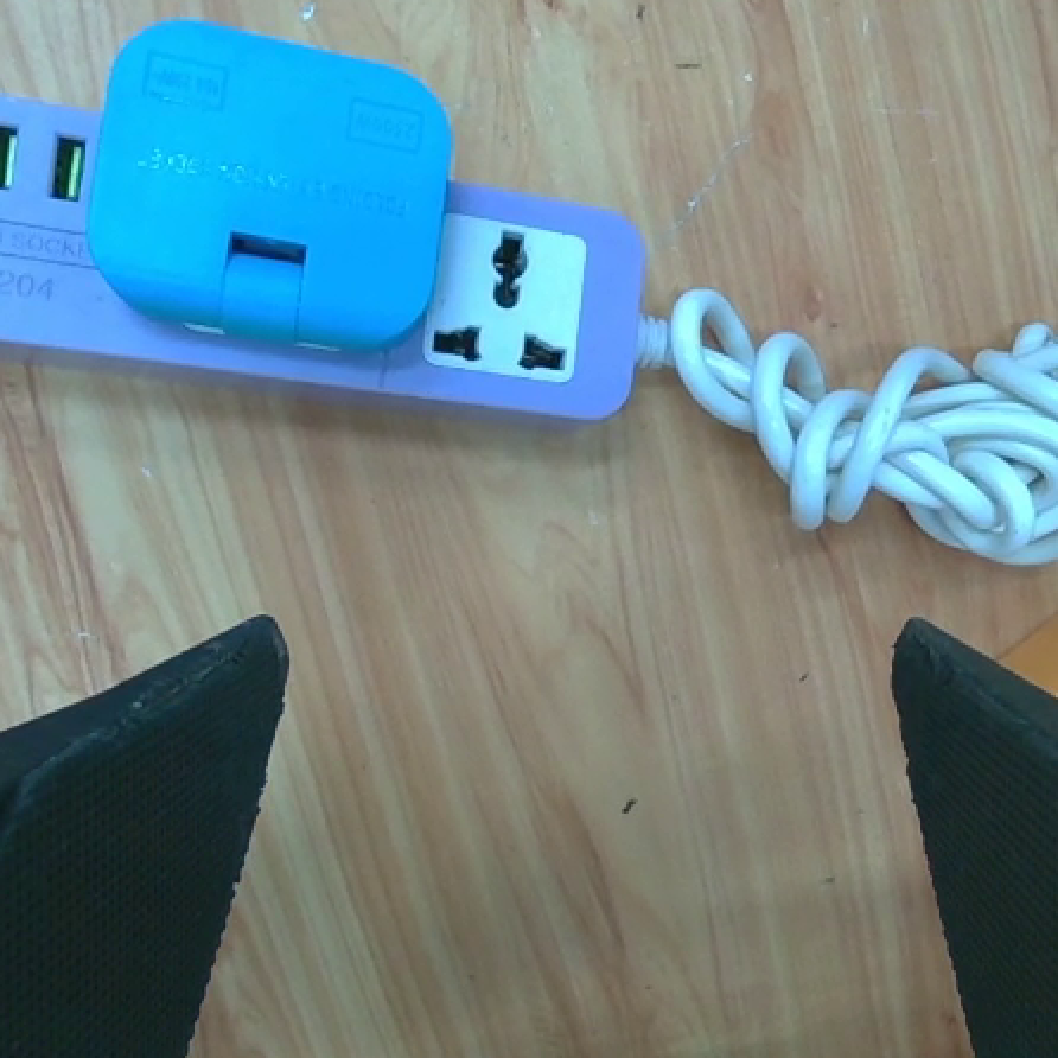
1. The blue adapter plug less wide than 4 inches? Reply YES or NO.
YES.
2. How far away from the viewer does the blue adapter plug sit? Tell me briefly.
It's 8 inches away.
